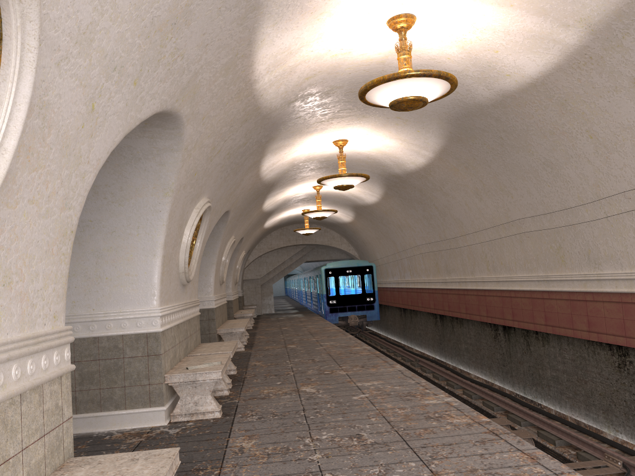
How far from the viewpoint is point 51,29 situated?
91.6 inches

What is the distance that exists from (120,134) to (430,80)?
303 cm

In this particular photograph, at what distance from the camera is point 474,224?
36.1ft

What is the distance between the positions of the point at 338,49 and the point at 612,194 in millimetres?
3747

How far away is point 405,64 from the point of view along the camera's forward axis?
559 cm

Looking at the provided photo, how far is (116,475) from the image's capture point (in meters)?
2.72

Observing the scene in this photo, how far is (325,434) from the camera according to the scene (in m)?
4.97

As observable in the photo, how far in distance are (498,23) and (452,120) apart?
110 inches

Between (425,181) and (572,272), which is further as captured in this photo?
(425,181)

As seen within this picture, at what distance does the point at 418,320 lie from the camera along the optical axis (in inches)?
663

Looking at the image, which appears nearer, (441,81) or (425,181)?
(441,81)

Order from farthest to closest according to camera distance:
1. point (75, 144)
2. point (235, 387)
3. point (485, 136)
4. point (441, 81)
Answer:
point (485, 136) > point (235, 387) > point (441, 81) > point (75, 144)

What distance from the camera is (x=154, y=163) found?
17.6 feet

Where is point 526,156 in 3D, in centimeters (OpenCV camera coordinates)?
(300, -117, 790)

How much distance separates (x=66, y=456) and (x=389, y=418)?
320 centimetres

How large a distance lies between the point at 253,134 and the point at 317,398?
3576 millimetres

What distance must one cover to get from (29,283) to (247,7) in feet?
8.51

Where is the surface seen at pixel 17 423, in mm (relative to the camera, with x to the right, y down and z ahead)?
(-1357, 838, 2490)

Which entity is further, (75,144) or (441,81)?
(441,81)

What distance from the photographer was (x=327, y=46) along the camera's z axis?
5900mm

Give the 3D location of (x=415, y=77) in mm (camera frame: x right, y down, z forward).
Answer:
(932, -1519, 5212)

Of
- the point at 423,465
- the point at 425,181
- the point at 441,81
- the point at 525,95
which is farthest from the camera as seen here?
the point at 425,181

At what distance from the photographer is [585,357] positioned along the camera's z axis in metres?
8.00
